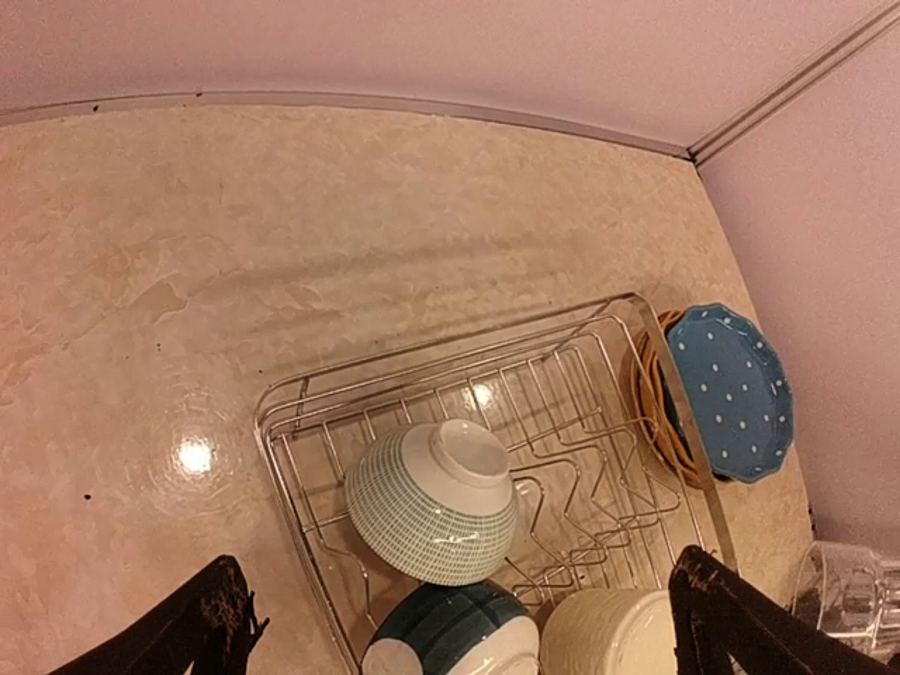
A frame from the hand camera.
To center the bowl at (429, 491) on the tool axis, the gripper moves 1.2 cm to the left and 9.4 cm down.
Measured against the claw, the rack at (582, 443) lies right.
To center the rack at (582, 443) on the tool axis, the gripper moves 12.2 cm to the right and 19.4 cm down.
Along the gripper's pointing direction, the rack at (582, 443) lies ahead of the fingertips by 29.1 cm.
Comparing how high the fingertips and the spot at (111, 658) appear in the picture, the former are higher.
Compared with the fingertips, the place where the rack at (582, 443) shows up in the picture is higher.
